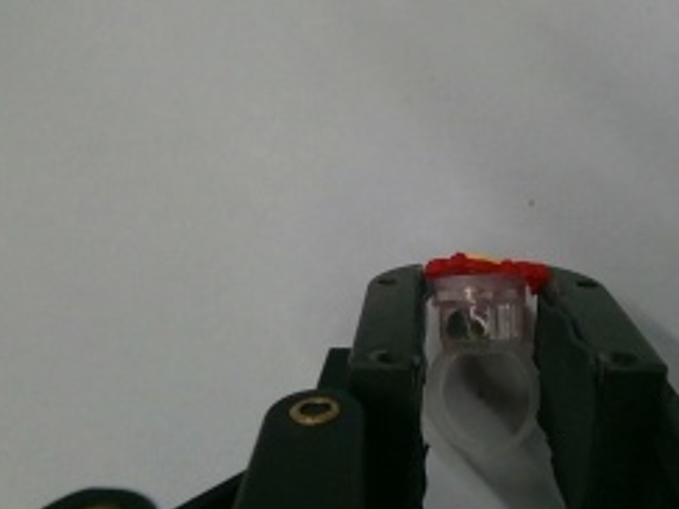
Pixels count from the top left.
Tell me if the surface at (274, 374) is nearer to the camera than 20 cm. Write 1 for yes and 0 for no.
1
Say the depth of the surface at (107, 254). Measure in centimeters. No need to be exact.
14 cm
Find the distance between the surface at (176, 379) and the camera. Measure in centimeters. No need to be exact.
13 cm
How far is the surface at (274, 129) from me, looking through this camera, in centimeters? No need to be exact.
14 cm
Of the surface at (210, 23) and the surface at (571, 454), which one is farther from the camera?
The surface at (210, 23)
Let me check the distance from the surface at (274, 374) to the surface at (666, 184). Measure in centimeters. No need to be exact.
9 cm
I want to know how far the surface at (666, 184) is from the camera. Measure in centimeters. No need to be exact.
11 cm
For the log: distance between the surface at (210, 23) and the surface at (571, 454), in centimeters? No need to be exact.
13 cm
